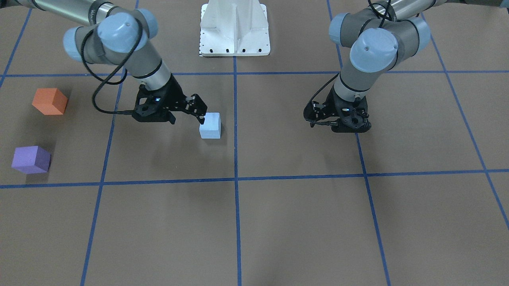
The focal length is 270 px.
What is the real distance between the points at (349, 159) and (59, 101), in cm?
94.8
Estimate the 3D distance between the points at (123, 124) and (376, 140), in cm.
83.3
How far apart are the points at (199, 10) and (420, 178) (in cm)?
102.2
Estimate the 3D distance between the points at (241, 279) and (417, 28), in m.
0.71
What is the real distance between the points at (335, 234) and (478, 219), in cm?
44.0
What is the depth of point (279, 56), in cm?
104.2
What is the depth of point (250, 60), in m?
1.02
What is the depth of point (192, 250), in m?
0.75
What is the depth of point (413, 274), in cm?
75.0
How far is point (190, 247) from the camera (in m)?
0.75
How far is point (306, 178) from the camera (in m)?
0.85
